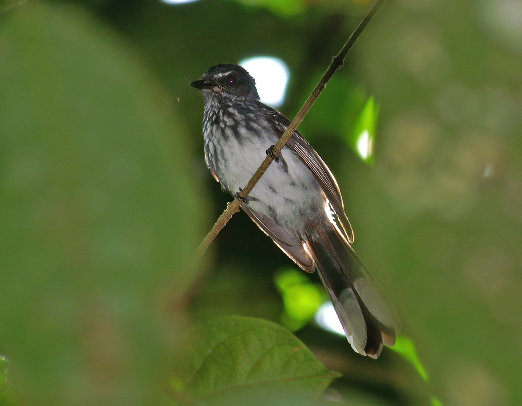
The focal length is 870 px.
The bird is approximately 40 millimetres in width.
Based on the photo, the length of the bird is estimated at 150 millimetres.
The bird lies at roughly 413 millimetres from the camera.
